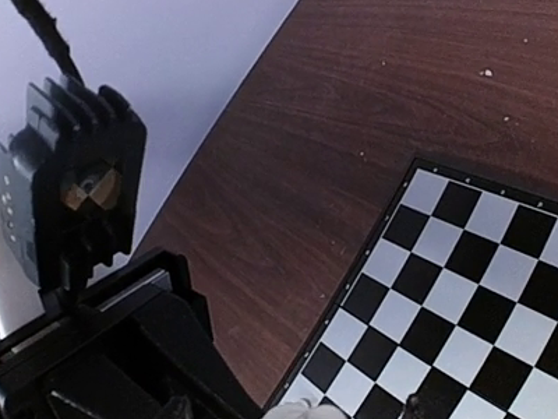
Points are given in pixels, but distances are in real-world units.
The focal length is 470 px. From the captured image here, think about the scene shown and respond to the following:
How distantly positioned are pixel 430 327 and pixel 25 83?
0.541 meters

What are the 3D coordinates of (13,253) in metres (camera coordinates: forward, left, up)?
(0.131, 0.082, -0.015)

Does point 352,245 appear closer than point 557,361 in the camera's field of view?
No

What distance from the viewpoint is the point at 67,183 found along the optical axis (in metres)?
0.104

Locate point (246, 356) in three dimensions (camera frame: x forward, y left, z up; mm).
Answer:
(438, 31, -141)

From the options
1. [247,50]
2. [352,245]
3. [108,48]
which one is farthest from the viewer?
[247,50]

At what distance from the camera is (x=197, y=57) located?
25.91 inches

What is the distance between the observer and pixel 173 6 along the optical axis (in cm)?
61.1

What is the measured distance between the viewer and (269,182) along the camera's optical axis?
0.523 metres

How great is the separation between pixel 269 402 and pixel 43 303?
0.271m

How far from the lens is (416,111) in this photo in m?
0.422

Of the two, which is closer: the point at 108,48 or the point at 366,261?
the point at 366,261

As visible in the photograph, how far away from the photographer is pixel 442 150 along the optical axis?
15.16 inches

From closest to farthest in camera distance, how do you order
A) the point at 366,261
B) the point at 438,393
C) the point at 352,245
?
the point at 438,393, the point at 366,261, the point at 352,245

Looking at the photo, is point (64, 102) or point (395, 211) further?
point (395, 211)

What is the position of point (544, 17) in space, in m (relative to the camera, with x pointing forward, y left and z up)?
(0.358, -0.242, 0.170)

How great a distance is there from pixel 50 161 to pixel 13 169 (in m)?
0.012

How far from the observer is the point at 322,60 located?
1.810 feet

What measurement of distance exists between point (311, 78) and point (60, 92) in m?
0.474

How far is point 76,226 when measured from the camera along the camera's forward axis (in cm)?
11.6

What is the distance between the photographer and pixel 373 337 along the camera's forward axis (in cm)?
34.0

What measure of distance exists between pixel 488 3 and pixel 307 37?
25.6 centimetres

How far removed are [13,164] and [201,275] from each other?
44.6 cm
